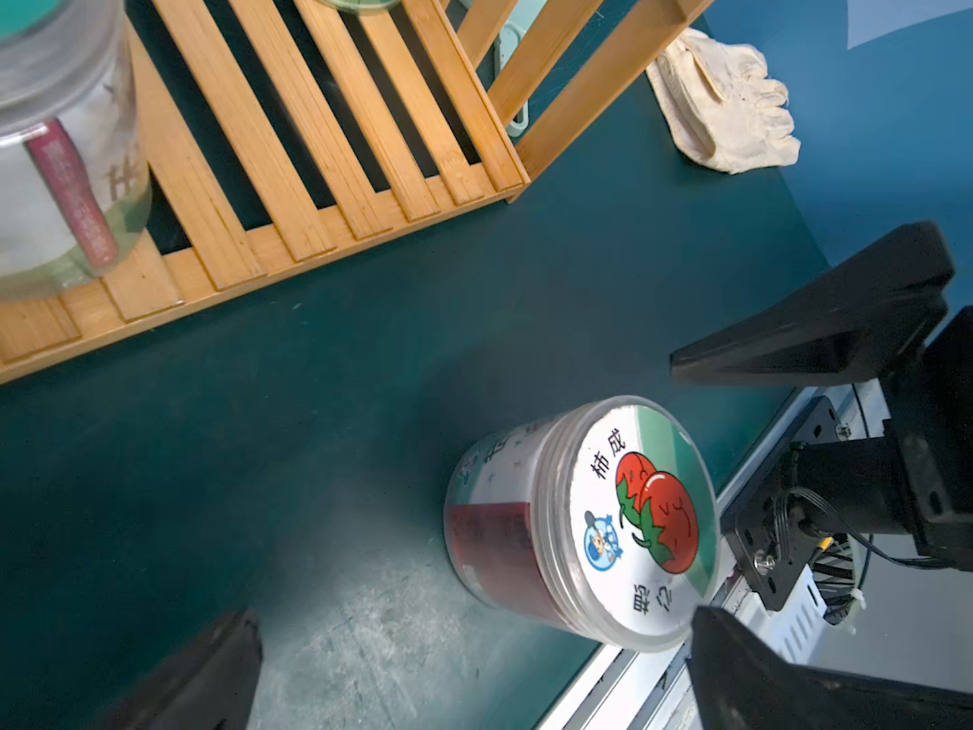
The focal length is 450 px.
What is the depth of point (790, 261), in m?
0.45
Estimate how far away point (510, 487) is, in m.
0.17
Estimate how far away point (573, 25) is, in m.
0.21
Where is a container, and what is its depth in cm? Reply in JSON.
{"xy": [579, 518], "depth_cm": 14.4}
